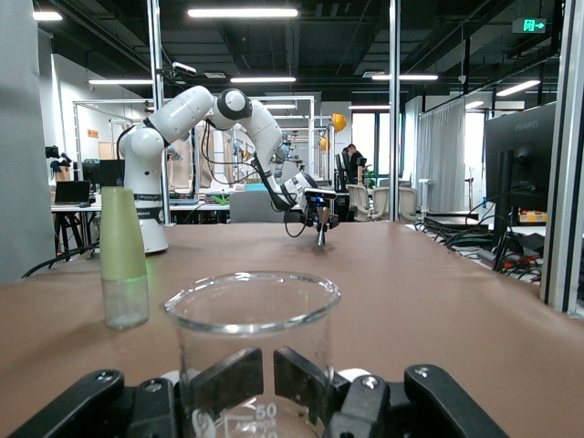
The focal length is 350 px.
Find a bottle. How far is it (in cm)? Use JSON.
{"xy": [122, 261], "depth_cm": 57.8}
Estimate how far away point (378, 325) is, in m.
0.594
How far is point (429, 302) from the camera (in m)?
0.695
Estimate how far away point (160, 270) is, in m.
0.945
